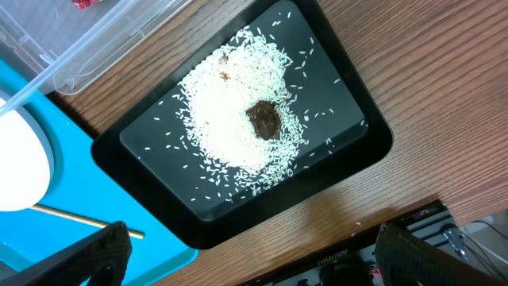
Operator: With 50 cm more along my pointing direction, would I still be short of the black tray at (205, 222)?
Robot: No
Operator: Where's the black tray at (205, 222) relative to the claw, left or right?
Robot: Left, I think.
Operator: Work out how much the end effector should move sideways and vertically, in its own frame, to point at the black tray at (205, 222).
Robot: It's 6.6 cm to the left and 17.7 cm down.
